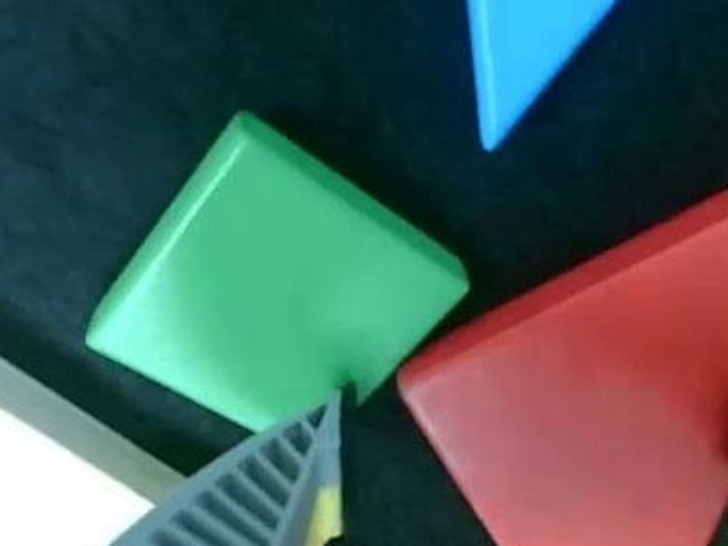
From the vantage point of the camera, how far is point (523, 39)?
0.093 m

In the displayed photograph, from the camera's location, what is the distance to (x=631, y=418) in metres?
0.114

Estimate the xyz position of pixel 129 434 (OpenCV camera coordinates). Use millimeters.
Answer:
(-32, 22, 121)

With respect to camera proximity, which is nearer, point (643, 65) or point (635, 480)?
point (643, 65)

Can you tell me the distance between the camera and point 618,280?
10.4cm

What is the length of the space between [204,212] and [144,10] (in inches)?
0.87

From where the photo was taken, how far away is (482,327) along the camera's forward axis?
0.361 ft

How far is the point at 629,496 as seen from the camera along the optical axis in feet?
0.395

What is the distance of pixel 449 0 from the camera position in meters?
0.094

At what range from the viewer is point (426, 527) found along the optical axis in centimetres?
12.9

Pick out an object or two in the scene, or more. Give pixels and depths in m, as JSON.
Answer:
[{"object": "green square", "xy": [276, 284], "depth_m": 0.104}, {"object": "red triangle", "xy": [645, 393], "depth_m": 0.112}]

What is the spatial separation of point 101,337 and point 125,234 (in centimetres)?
1.3

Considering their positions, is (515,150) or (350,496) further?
(350,496)

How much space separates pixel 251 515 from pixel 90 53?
0.053 metres

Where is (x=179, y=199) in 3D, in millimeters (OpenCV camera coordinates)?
(-21, -8, 102)

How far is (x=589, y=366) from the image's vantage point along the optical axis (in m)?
0.110

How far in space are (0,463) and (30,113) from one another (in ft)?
0.155
